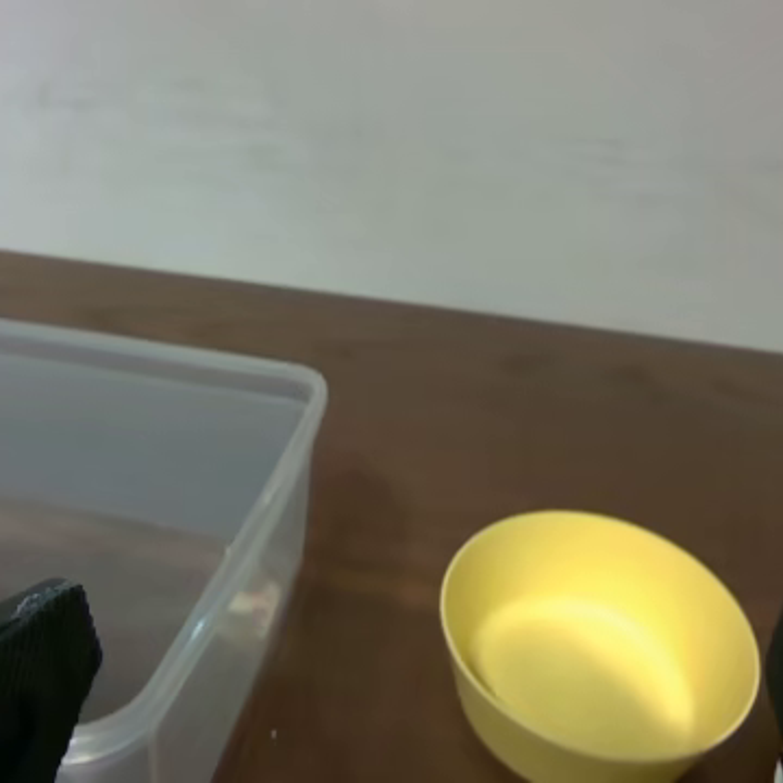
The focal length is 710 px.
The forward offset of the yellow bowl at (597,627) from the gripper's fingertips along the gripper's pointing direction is 17.2 cm.
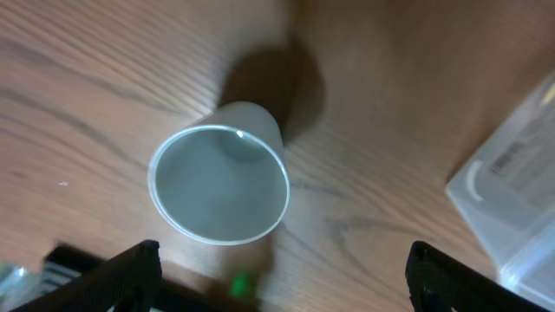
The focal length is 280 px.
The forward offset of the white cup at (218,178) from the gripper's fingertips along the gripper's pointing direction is 11.4 cm.
